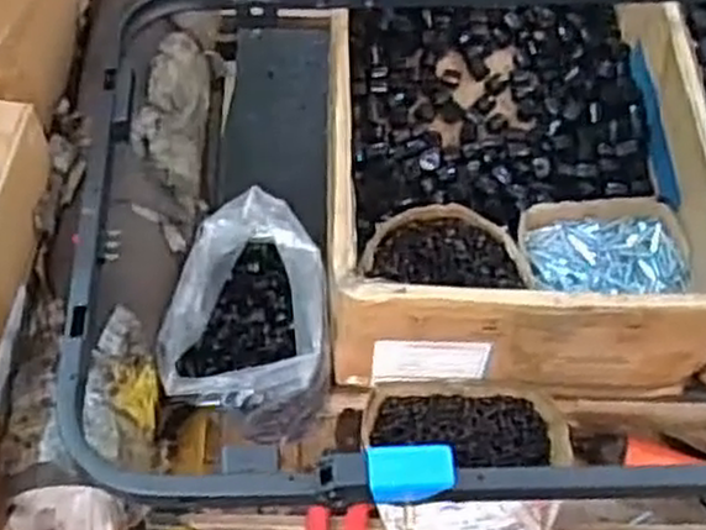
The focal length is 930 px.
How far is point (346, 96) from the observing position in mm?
853

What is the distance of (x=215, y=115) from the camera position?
3.718 feet

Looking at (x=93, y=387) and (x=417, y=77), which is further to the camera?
(x=417, y=77)

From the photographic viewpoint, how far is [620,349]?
0.83 m

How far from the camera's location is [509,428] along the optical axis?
86.3cm

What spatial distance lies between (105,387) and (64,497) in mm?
82

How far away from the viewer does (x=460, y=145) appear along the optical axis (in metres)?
1.04

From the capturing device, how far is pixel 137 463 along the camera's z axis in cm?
70.4

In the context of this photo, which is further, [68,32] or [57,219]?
[68,32]

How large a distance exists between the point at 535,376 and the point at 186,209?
345mm

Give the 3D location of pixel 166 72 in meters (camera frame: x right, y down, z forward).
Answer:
(-0.172, -0.177, 0.839)

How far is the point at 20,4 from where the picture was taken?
2.478 feet

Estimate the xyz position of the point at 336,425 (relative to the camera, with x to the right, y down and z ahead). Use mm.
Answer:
(-17, 153, 906)

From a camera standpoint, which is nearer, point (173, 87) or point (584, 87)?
point (173, 87)

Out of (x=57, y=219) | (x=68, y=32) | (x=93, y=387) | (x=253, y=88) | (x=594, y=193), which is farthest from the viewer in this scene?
(x=253, y=88)

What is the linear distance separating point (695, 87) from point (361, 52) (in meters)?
0.37

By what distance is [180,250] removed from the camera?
804 mm

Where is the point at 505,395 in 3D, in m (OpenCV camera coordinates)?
(0.140, 0.120, 0.881)

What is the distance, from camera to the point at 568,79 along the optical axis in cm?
106.5

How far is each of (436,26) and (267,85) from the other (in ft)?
0.71

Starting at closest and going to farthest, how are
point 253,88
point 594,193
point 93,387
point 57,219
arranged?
point 93,387 < point 57,219 < point 594,193 < point 253,88

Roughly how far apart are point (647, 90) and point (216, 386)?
571 mm

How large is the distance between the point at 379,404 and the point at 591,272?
0.24 metres
